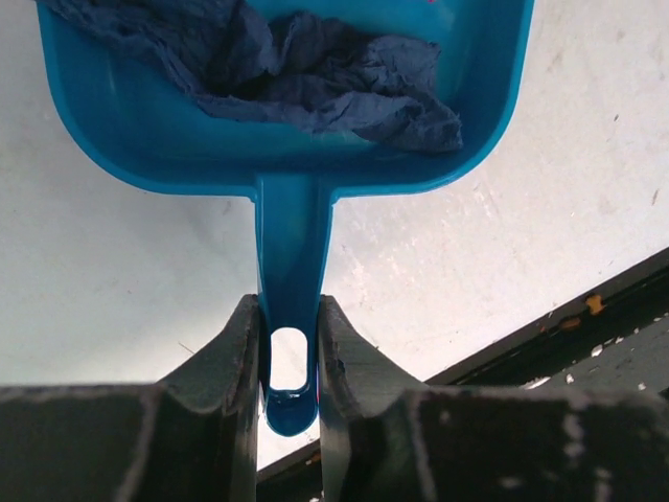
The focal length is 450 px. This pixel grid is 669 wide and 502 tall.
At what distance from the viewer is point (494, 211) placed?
7.49 inches

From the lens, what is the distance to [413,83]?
0.12 meters

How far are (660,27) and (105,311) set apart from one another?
24.3cm

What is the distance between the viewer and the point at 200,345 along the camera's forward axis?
0.18 metres

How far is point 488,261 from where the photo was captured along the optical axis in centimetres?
19.6

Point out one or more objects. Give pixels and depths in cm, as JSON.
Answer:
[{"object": "handle", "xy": [292, 261], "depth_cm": 12.3}, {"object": "dark blue paper scrap", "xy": [315, 73], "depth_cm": 11.8}]

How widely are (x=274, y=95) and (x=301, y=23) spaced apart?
21 millimetres

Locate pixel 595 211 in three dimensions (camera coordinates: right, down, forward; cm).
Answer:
(11.0, -1.7, 19.9)

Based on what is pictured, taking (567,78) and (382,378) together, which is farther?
(567,78)

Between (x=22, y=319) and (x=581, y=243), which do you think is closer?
(x=22, y=319)

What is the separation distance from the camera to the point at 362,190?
0.12 meters

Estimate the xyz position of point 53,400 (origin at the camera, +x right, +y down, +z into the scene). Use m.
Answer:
(-0.022, 0.011, 0.033)

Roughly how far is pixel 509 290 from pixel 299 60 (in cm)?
13.7

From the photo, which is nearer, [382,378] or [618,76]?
[382,378]

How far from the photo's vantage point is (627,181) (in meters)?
0.20

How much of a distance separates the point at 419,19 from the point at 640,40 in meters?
0.11

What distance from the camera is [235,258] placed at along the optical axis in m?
0.18

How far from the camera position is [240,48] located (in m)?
0.11
